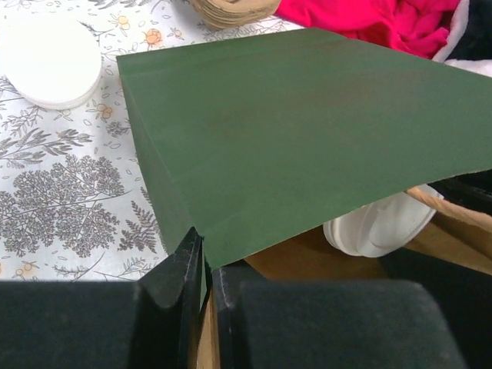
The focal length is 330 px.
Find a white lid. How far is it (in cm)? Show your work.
Pixel: (48, 49)
Opposite edges: (0, 61), (101, 61)
Apparent span = 101 − 0 = 101 px
Real span ≈ 9.4 cm
Depth = focal length × real span / apparent span = 330 × 9.4 / 101 = 30.7 cm
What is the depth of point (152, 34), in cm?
38.4
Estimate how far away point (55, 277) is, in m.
0.335
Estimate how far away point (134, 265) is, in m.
0.352
